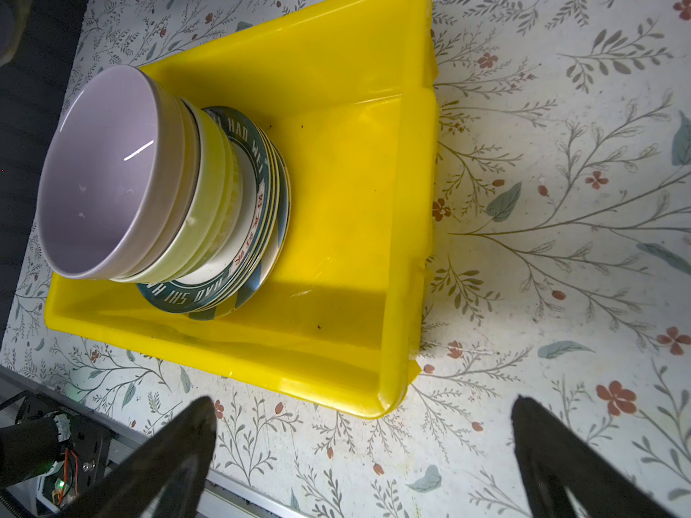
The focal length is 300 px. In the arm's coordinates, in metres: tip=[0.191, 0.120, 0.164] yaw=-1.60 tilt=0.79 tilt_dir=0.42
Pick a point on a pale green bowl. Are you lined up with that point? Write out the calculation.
Pale green bowl: at (206, 226)
Where the gripper would land if it went straight down: (444, 357)
Offset right in the image: about -0.162 m
Offset up in the image: about 0.093 m
Image right, in the arm's axes = (cos(yaw), sin(yaw)) = (cos(-1.60), sin(-1.60)) = (-0.029, -1.000)
Image up, in the arm's axes = (-sin(yaw), cos(yaw)) = (1.000, -0.029)
Move = offset right * image right + offset up * image up = -0.162 * (-0.029, -1.000) + 0.093 * (1.000, -0.029) = (0.098, 0.159) m
New position = tip + move = (0.191, 0.120) + (0.098, 0.159) = (0.289, 0.279) m
Distance to move = sqrt(0.098^2 + 0.159^2) = 0.187 m
Lined up (within 0.02 m)? 0.187 >= 0.02, so no
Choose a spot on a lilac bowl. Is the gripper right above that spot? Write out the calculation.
Lilac bowl: at (99, 176)
Where the gripper would land if it went straight down: (444, 357)
Offset right in the image: about -0.262 m
Offset up in the image: about 0.139 m
Image right, in the arm's axes = (cos(yaw), sin(yaw)) = (cos(-1.60), sin(-1.60)) = (-0.029, -1.000)
Image up, in the arm's axes = (-sin(yaw), cos(yaw)) = (1.000, -0.029)
Move = offset right * image right + offset up * image up = -0.262 * (-0.029, -1.000) + 0.139 * (1.000, -0.029) = (0.147, 0.258) m
New position = tip + move = (0.191, 0.120) + (0.147, 0.258) = (0.338, 0.378) m
Distance to move = sqrt(0.147^2 + 0.258^2) = 0.297 m
Lined up (within 0.02 m)? 0.297 >= 0.02, so no
